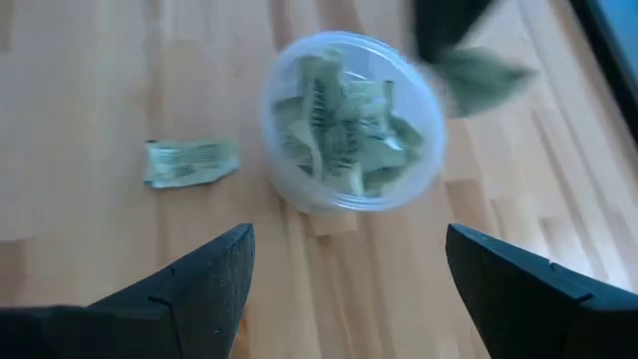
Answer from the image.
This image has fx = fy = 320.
am i right that the spot at x=322, y=146 is further from camera than the spot at x=578, y=108
Return a boolean.

False

What's the depth of the spot at x=176, y=51 in this frame, in m?

0.250 m.

Do you think the spot at x=115, y=96 or the spot at x=470, y=149 is closer to the camera?

The spot at x=115, y=96.

Quick one: depth of the spot at x=399, y=324, in m?

0.233 m.

How far does the spot at x=120, y=29 lie from the point of view of this shot, in m?

0.243 m.

